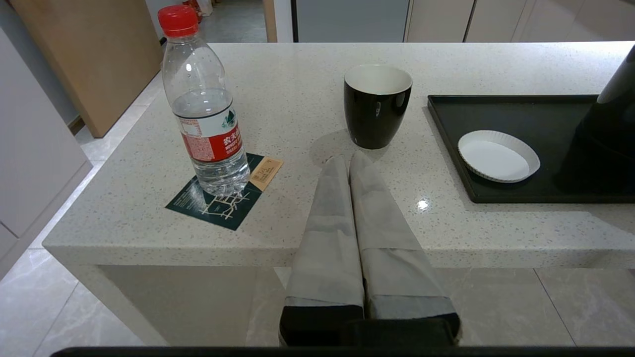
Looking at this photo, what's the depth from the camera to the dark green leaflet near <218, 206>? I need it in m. Estimated at 0.40 meters.
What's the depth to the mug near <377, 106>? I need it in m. It's about 0.42 meters away.
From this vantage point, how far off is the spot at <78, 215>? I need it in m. Roughly 0.40 meters from the viewpoint.
